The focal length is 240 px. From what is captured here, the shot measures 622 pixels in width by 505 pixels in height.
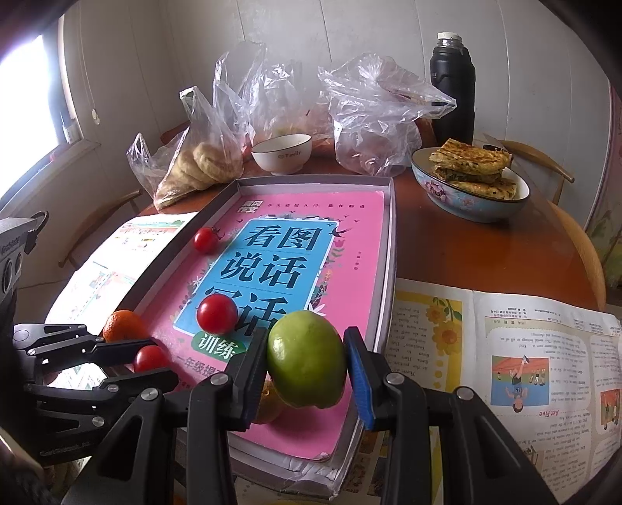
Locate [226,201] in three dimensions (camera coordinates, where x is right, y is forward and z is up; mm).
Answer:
(-115, 315, 99)

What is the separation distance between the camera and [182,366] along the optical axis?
0.157 metres

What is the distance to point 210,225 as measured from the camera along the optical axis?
29.1 centimetres

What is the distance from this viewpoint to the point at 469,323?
0.511 ft

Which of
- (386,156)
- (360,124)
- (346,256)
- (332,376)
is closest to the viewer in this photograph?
(332,376)

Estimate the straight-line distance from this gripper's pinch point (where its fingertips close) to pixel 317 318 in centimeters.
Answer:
2.3

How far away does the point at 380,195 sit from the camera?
0.895 ft

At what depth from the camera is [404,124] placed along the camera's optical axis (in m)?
0.274

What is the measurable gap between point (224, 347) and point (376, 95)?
37.3cm

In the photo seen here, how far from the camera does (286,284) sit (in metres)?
0.202

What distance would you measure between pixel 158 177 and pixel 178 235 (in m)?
0.273

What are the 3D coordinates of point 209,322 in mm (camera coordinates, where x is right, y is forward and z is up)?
(-71, 160, -36)

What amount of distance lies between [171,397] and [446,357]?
167mm

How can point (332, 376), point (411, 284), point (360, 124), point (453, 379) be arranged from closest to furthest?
1. point (332, 376)
2. point (453, 379)
3. point (411, 284)
4. point (360, 124)

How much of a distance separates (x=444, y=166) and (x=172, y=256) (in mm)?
333

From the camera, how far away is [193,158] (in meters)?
0.391

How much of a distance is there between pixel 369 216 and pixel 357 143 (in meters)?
0.150

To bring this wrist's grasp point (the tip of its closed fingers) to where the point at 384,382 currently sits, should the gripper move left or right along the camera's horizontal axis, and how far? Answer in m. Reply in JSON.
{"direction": "right", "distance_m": 0.026}

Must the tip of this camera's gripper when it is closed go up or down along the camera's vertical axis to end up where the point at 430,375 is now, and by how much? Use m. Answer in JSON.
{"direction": "down", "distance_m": 0.034}

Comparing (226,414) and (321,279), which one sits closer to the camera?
(226,414)

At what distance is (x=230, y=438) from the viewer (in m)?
0.119

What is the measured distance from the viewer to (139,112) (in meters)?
0.758

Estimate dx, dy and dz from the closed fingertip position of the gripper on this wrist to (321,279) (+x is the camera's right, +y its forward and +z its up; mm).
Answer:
(10, 71, 30)

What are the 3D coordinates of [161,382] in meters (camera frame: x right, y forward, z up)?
(-0.094, 0.120, -0.071)

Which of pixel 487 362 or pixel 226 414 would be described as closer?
pixel 226 414

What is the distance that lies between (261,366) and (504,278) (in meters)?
0.233

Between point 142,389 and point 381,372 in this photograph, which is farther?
point 142,389
